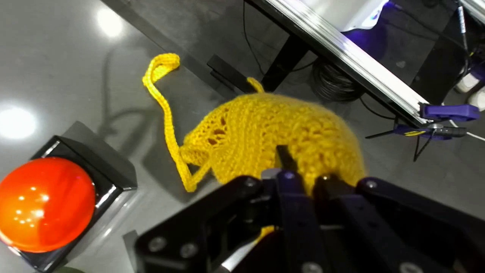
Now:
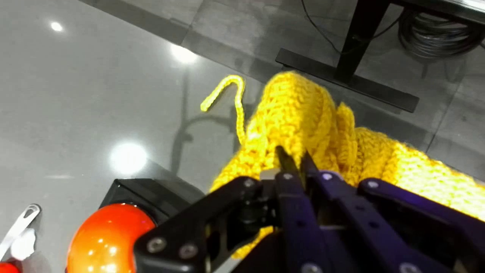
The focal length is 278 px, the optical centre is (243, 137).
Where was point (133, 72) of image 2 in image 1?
[83, 39]
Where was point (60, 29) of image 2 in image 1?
out of view
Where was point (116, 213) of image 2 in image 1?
[55, 164]
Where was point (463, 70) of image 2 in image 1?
[348, 115]
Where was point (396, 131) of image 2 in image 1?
hidden
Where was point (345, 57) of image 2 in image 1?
[267, 79]
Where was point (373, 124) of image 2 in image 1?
hidden
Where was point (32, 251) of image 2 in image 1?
out of view
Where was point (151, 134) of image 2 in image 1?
[89, 101]
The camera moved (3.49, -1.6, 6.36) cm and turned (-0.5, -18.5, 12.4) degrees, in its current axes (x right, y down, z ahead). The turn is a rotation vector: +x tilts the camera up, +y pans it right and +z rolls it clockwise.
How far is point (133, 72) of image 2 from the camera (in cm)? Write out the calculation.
Match in image 1: (83, 39)
Lens distortion: small
Without the rotation = (83, 39) rotated by (0.5, 18.5, -12.4) degrees = (171, 72)
Shift in x = 171 - 133 = 38 px
Pixels from centre = 171 - 243 = -72 px
Depth = (focal length * move right - pixels from centre * move ahead) / shift = (278 * 3.49 - (-72) * 6.36) / 38 = (970.22 - (-457.92)) / 38 = 1428.14 / 38 = 37.6 cm
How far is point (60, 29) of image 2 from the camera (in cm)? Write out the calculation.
Match in image 1: out of view, so can't triangulate
Depth by eye ~ 41.7 cm
